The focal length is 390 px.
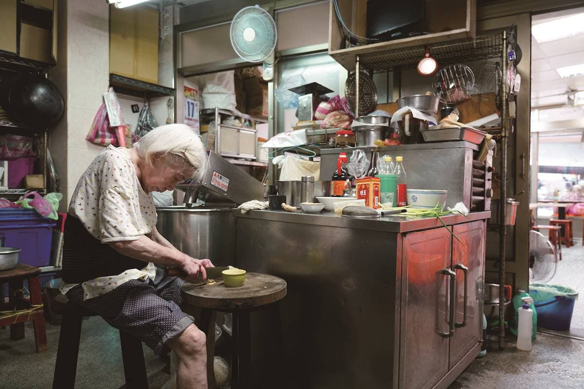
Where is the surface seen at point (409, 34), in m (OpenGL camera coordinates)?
(0.94, 1.29, -3.14)

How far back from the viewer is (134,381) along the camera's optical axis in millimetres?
1728

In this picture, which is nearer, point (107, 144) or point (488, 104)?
point (488, 104)

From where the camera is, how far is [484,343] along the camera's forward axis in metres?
2.97

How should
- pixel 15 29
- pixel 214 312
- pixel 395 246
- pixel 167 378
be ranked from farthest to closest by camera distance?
pixel 15 29
pixel 167 378
pixel 214 312
pixel 395 246

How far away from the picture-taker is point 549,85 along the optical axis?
7875mm

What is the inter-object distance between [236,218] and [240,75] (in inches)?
155

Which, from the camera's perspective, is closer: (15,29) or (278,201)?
(278,201)

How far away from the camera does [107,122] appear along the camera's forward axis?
4371 millimetres

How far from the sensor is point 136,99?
5070 mm

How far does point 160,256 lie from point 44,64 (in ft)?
12.1

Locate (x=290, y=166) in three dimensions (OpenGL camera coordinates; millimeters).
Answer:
(-15, 255, -3482)

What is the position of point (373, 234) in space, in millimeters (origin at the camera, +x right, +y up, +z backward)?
(371, -183, -1773)

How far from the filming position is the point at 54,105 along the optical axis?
4004mm

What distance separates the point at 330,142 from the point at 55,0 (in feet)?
10.8

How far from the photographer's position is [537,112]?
10180mm

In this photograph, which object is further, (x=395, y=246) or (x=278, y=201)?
(x=278, y=201)

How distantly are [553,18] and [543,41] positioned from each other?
2.64 ft

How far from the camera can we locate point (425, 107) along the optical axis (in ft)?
9.12

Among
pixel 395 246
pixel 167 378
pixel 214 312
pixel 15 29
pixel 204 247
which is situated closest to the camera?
pixel 395 246

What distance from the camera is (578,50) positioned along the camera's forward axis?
593 centimetres

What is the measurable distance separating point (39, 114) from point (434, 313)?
403 centimetres

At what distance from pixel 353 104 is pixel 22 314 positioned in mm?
3082
